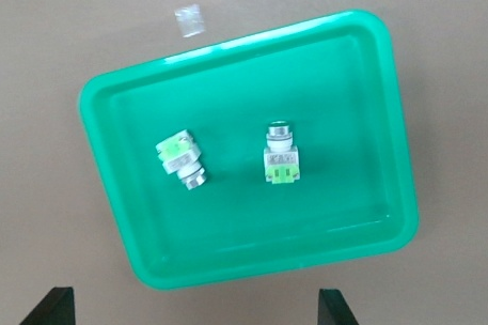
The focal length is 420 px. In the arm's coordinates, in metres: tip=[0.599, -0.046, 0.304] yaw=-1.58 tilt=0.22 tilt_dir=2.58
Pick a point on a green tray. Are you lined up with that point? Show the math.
Green tray: at (321, 75)
Going straight down, the gripper lands at: (247, 122)
Error right in the image ≈ 0.079 m
Error up in the image ≈ 0.052 m
Image right, in the arm's axes = (cos(yaw), sin(yaw)) = (cos(-1.58), sin(-1.58)) = (-0.009, -1.000)
Image up, in the arm's axes = (-sin(yaw), cos(yaw)) = (1.000, -0.009)
Move = error right · image right + error up · image up = 0.079 · (-0.009, -1.000) + 0.052 · (1.000, -0.009) = (0.051, -0.079) m
New position = tip + move = (0.599, -0.046) + (0.051, -0.079) = (0.650, -0.125) m
Distance to move = √(0.051² + (-0.079)²) = 0.094 m
Lined up (within 0.02 m)? 0.094 ≥ 0.02, so no
